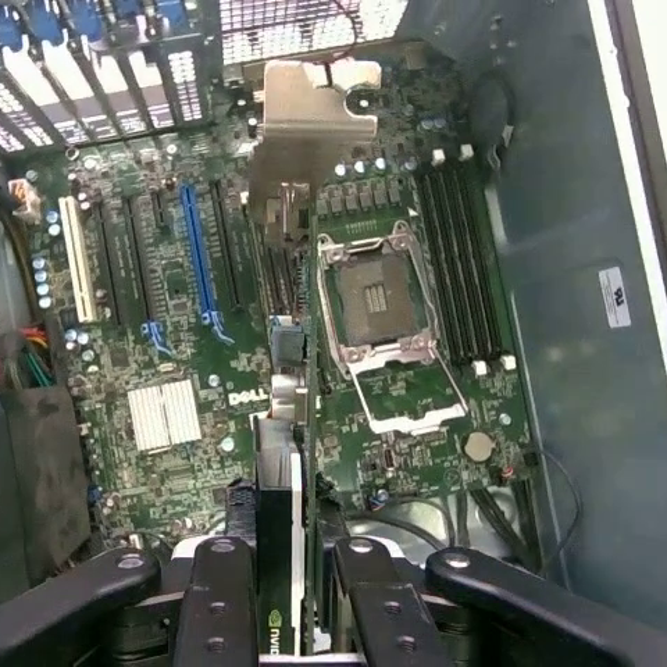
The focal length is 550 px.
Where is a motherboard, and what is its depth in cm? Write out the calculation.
Pixel: (166, 291)
Edge pixels: (53, 351), (493, 255)
Apparent size = √((493 - 53)² + (351 - 255)²) = 450 px
Actual size ≈ 31.0 cm
Depth = focal length · actual size / apparent size = 550 · 31.0 / 450 = 37.9 cm
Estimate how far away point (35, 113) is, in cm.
32.9
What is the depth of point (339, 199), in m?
0.384
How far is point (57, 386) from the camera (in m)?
0.338
